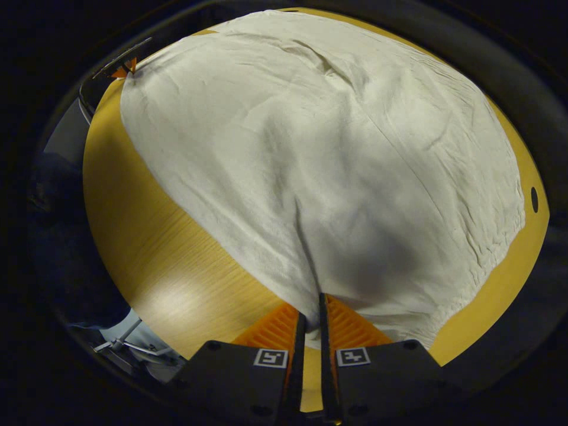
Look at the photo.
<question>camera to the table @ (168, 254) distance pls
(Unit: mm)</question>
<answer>It's roughly 143 millimeters from the lens.</answer>
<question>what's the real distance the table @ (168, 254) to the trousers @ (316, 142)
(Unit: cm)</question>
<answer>Estimated: 16.2 centimeters.</answer>
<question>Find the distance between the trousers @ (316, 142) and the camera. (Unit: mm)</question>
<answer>Around 130 millimeters.</answer>
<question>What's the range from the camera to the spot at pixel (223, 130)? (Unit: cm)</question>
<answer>It's 13.9 centimeters away.</answer>
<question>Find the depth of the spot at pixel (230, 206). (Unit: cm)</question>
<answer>Around 13.3 centimeters.</answer>
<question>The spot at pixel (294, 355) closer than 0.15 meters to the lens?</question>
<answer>yes</answer>
